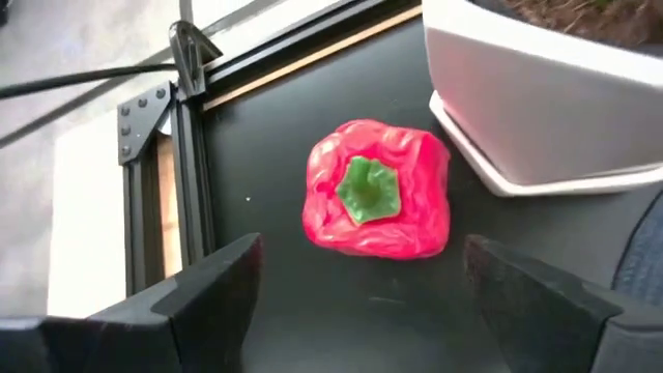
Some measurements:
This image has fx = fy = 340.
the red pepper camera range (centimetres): 14.4
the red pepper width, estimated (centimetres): 6.2
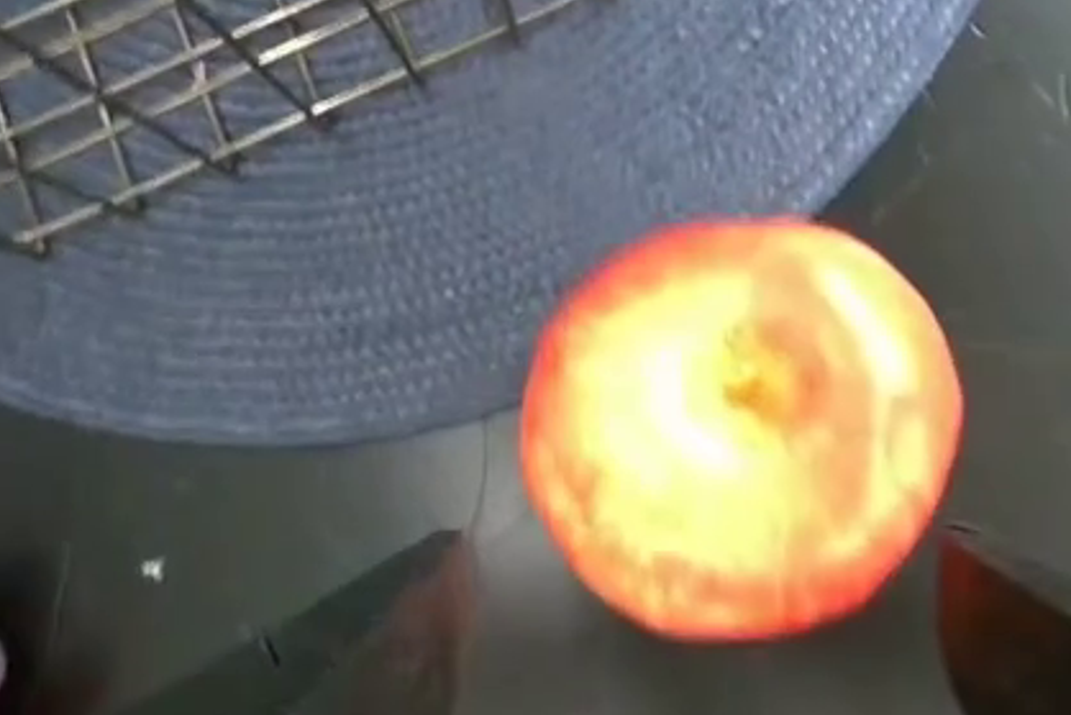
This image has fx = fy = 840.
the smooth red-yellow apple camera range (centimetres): 12.1
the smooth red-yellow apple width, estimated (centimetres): 6.8
